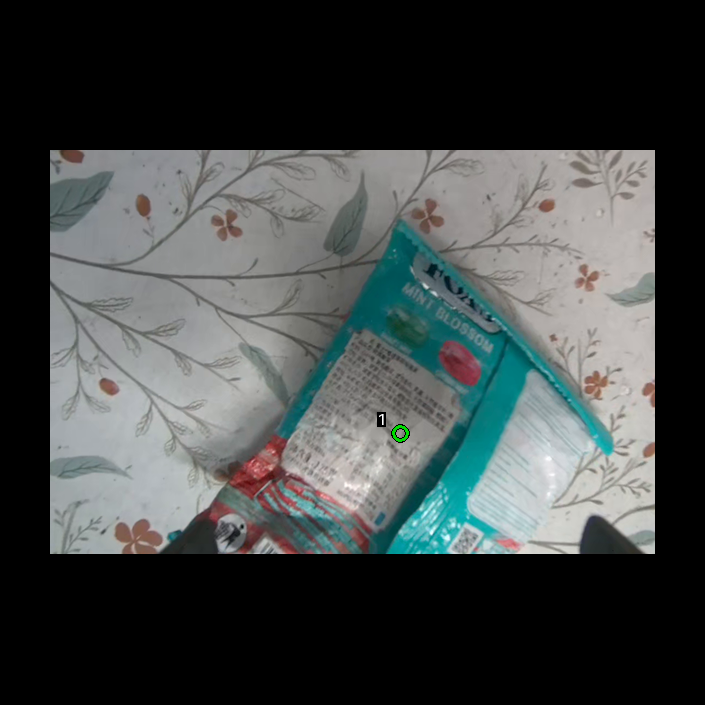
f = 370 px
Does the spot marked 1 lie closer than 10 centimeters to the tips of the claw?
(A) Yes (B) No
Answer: (A)
